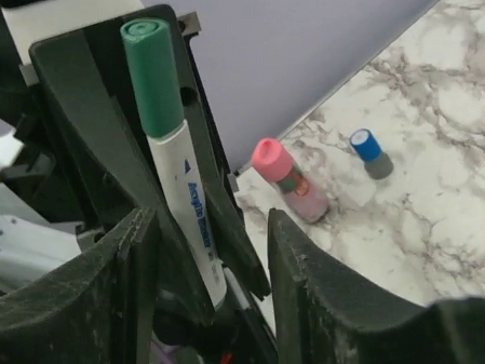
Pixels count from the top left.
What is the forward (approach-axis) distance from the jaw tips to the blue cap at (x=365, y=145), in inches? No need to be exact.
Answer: 11in
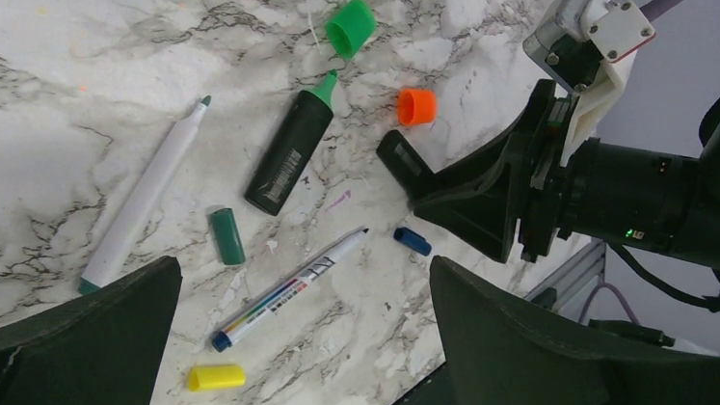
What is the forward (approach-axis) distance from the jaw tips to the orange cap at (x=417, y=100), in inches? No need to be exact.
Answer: 7in
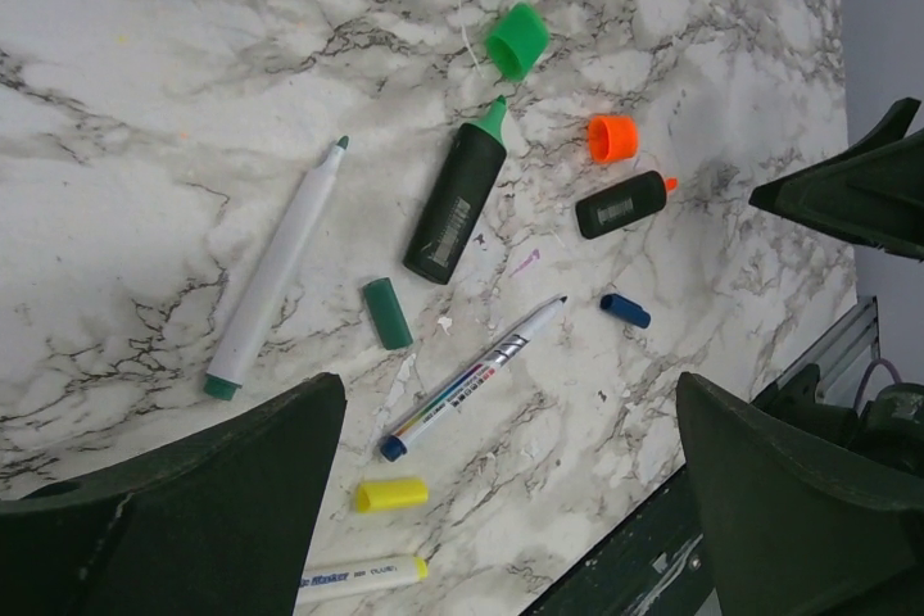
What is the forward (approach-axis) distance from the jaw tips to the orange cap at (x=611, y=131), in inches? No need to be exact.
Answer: 8in
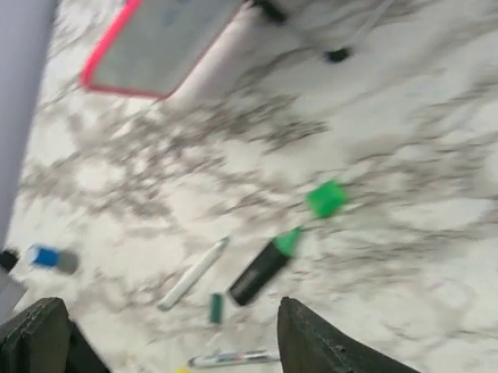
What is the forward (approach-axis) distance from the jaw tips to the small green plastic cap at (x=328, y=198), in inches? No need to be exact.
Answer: 9in
